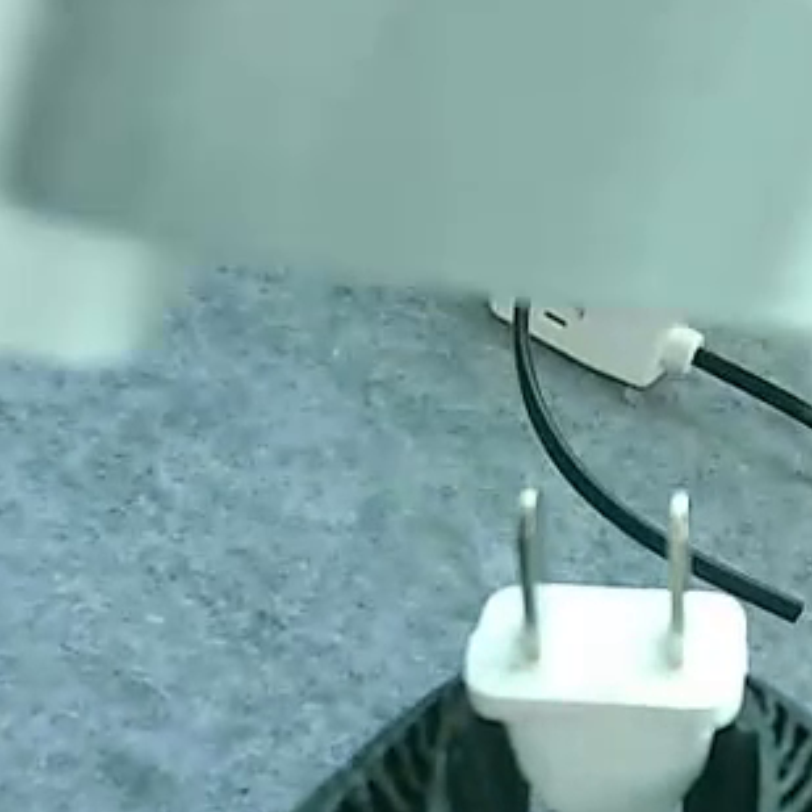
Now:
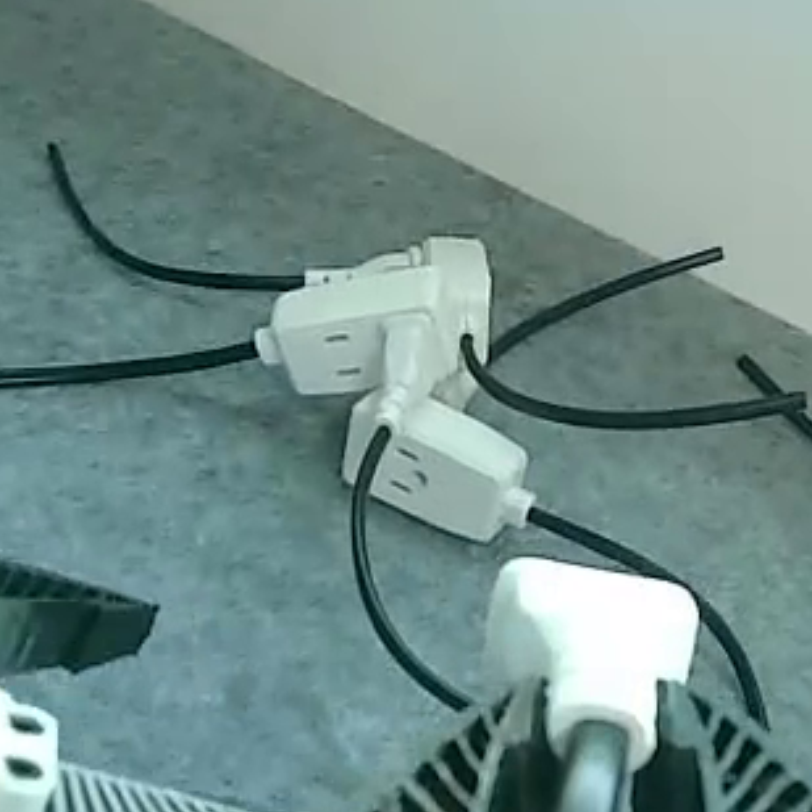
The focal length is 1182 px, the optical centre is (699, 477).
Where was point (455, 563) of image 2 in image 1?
[609, 407]
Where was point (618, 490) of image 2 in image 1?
[784, 353]
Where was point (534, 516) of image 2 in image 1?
[701, 358]
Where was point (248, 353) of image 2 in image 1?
hidden
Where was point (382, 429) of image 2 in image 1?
hidden
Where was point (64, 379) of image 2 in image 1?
hidden
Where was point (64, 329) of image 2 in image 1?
hidden
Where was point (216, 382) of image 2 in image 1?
hidden
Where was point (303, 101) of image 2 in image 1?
out of view
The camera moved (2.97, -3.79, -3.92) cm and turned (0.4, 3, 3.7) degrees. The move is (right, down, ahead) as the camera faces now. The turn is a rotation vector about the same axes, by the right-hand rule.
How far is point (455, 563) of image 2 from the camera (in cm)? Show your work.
In image 1: (609, 407)
Lens distortion: small
With the camera's turn undone = (609, 407) rotated by (-0.4, -3, -3.7) degrees = (542, 423)
Shift in y = 423 - 563 = -140 px
Pixels from centre = 423 - 477 = -54 px
Depth = (focal length * move down - pixels from centre * move ahead) / shift = (1182 * (-3.79) - (-54) * (-3.92)) / (-140) = (-4479.78 - 211.68) / (-140) = -4691.46 / (-140) = 33.5 cm
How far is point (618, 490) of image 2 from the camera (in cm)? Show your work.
In image 1: (784, 353)
Lens distortion: small
With the camera's turn undone = (784, 353) rotated by (-0.4, -3, -3.7) degrees = (714, 358)
Shift in y = 358 - 490 = -132 px
Pixels from centre = 358 - 477 = -119 px
Depth = (focal length * move down - pixels from centre * move ahead) / shift = (1182 * (-3.79) - (-119) * (-3.92)) / (-132) = (-4479.78 - 466.48) / (-132) = -4946.26 / (-132) = 37.5 cm
